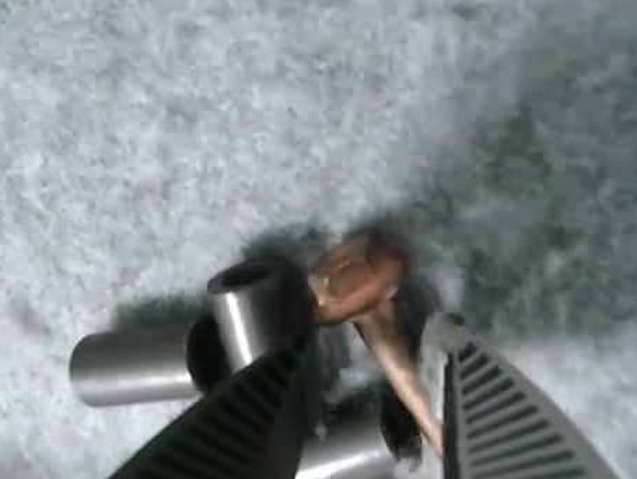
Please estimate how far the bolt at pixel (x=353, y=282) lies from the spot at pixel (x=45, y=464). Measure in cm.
12.0 cm.
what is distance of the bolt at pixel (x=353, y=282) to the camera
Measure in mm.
120 mm.
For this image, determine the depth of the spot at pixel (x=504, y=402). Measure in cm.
9.8 cm.
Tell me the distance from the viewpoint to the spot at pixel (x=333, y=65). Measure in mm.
119 mm.
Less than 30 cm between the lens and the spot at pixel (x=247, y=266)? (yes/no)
Yes.
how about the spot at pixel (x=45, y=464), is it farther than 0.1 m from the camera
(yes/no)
Yes.
